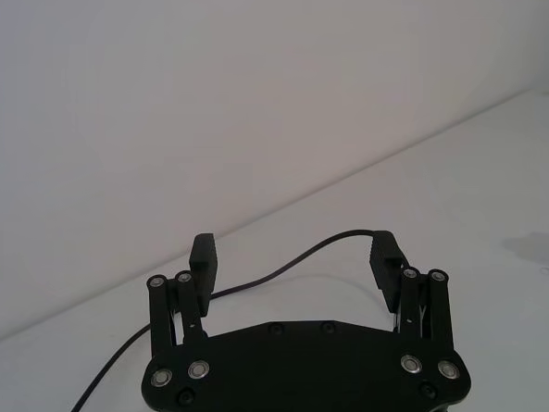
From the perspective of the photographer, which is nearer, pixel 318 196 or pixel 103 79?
pixel 103 79

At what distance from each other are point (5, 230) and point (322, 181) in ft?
1.252

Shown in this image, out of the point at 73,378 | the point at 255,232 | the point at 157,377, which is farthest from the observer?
the point at 255,232

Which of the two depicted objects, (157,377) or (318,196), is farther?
(318,196)

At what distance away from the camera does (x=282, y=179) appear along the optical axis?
1.627 feet

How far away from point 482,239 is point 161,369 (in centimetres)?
34.8

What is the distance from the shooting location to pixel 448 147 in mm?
563

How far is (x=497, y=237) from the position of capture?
35.5cm

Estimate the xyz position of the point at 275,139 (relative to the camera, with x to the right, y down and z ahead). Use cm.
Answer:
(0.1, -8.6, 47.0)

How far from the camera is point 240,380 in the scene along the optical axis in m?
0.101

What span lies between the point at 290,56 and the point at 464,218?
0.278 metres

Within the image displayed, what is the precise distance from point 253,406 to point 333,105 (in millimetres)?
452

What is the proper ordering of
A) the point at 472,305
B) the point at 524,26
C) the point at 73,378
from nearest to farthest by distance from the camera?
the point at 472,305 < the point at 73,378 < the point at 524,26

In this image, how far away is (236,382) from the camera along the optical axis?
0.330 ft

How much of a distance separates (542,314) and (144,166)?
0.392m

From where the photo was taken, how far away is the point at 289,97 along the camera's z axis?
1.509 ft

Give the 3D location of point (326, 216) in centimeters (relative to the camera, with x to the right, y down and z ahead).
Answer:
(6.9, 1.4, 48.6)

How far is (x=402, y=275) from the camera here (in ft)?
0.492

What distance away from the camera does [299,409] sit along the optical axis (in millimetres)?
93

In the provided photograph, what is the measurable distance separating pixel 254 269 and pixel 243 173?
0.403ft

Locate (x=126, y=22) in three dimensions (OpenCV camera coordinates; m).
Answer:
(-0.142, -0.176, 0.351)

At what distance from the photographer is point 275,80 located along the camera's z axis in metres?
0.443
